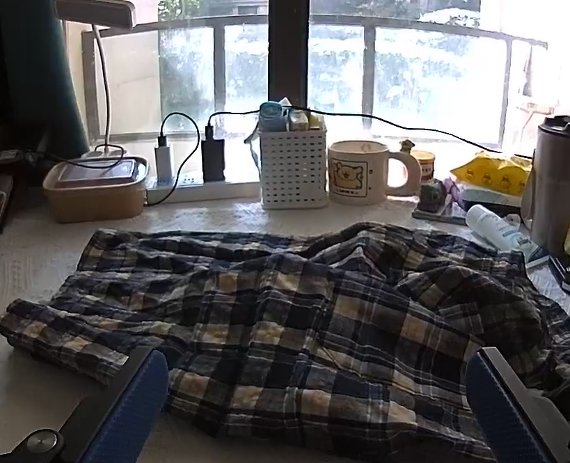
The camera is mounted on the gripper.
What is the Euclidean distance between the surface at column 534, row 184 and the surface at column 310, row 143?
Approx. 304 millimeters
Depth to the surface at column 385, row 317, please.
Approx. 268 millimeters
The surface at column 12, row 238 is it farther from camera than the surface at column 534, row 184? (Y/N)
Y
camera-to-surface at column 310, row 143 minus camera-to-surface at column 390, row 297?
Approx. 312 millimeters
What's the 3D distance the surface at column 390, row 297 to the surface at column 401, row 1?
Approx. 770 millimeters
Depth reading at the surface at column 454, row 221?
Approx. 547 millimeters
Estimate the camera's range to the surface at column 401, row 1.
Approx. 798 millimeters
